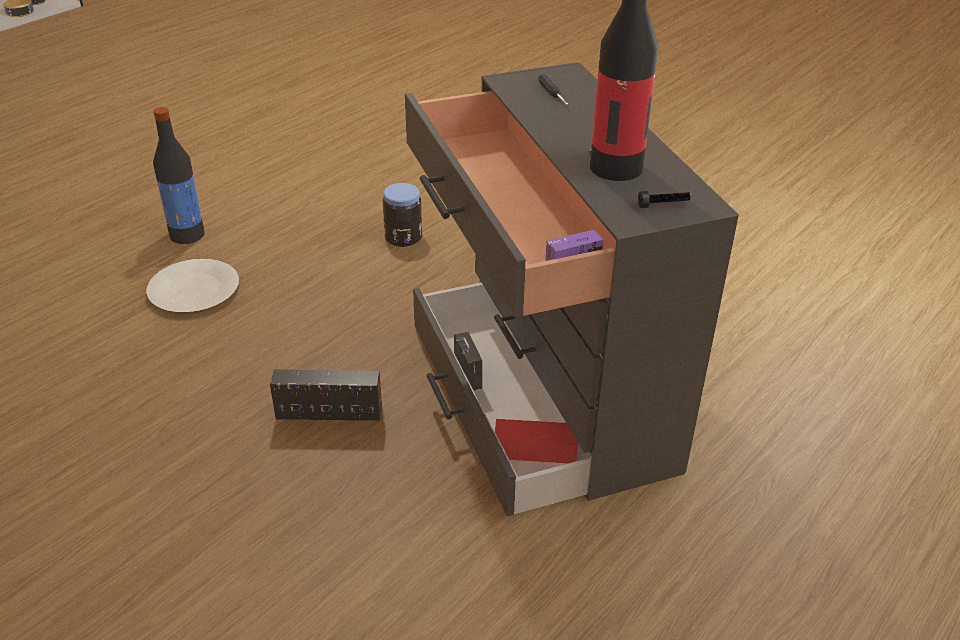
The block near (537, 441) is at a depth of 160 cm.
From where the picture was taken, the box near (469, 359) is about 172 cm away.
distance from the plate near (192, 285) to the bottle near (176, 184) is roughly 22 cm
The estimated depth of the spot at pixel (509, 513) from the camera is 153 cm.
